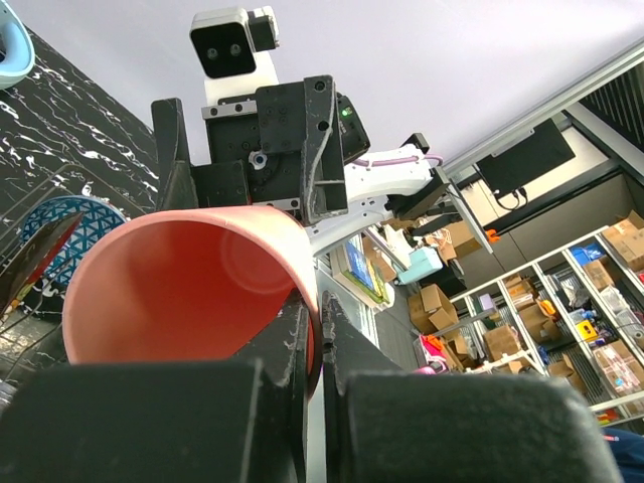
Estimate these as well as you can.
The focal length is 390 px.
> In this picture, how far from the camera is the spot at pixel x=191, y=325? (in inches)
7.0 inches.
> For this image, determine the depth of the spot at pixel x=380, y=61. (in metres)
0.786 metres.
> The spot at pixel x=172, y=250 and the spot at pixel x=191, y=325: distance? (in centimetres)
3.7 centimetres.
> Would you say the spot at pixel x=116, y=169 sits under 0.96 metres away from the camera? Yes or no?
Yes.
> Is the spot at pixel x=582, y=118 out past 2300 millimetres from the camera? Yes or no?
Yes.
